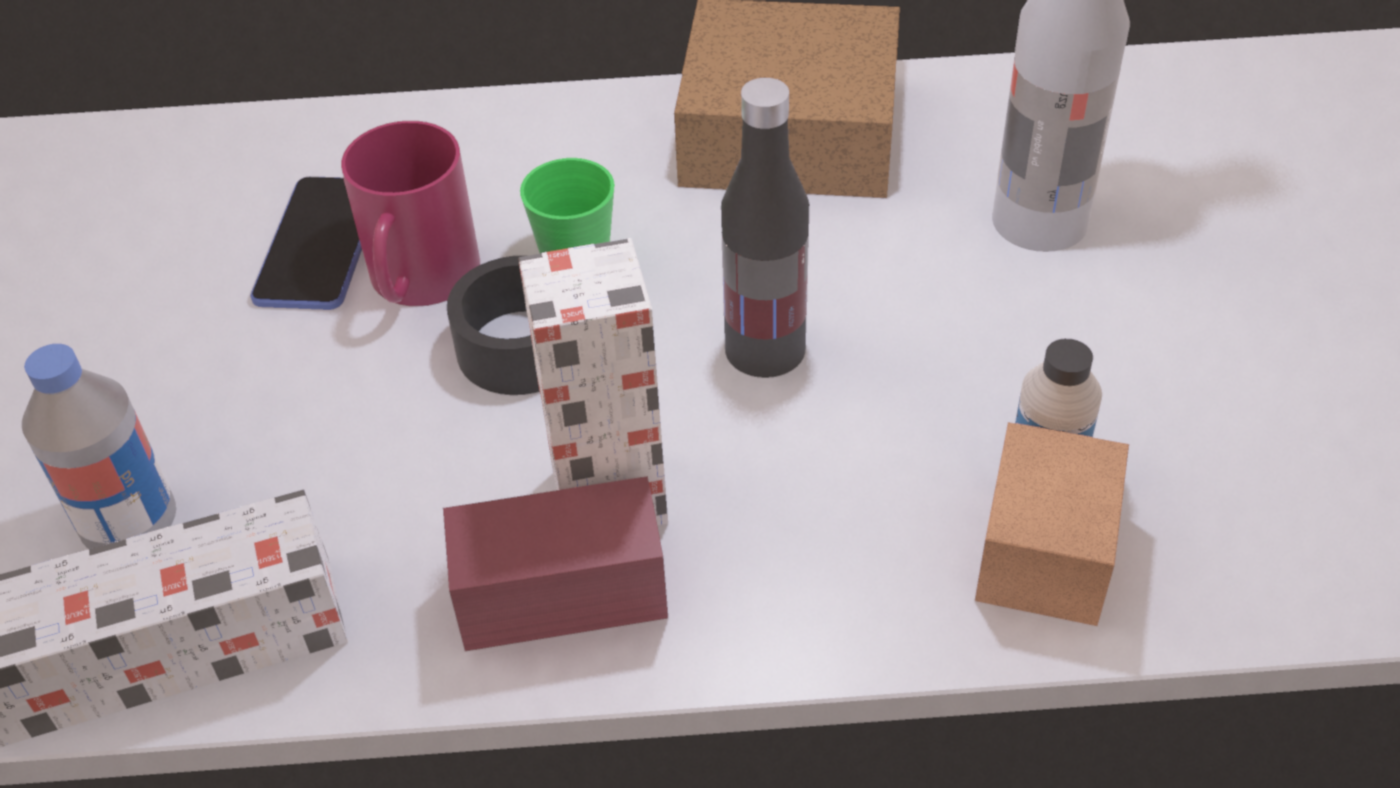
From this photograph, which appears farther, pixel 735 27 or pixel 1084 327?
pixel 735 27

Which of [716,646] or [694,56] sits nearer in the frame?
[716,646]

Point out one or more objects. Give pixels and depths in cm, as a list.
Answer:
- mug (412, 223): 111.7 cm
- cup (568, 198): 118.9 cm

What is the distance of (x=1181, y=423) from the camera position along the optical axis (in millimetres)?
1073

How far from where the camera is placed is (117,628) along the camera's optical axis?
2.939 feet

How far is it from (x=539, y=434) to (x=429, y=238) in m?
0.173

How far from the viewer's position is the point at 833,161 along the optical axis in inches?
48.16

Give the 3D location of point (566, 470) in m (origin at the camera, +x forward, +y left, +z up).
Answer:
(0.965, 0.084, -0.048)

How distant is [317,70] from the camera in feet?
8.924

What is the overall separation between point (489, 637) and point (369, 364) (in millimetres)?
275

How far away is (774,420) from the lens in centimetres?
108.7

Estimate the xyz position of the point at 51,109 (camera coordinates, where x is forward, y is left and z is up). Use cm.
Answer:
(266.7, 112.6, 49.4)

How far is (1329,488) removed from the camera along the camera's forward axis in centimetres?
103.0

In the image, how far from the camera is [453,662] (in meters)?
0.959

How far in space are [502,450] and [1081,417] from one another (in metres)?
0.395

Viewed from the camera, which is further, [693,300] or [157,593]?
[693,300]

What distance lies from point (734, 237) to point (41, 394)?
447 mm

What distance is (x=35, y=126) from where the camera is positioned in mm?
1347
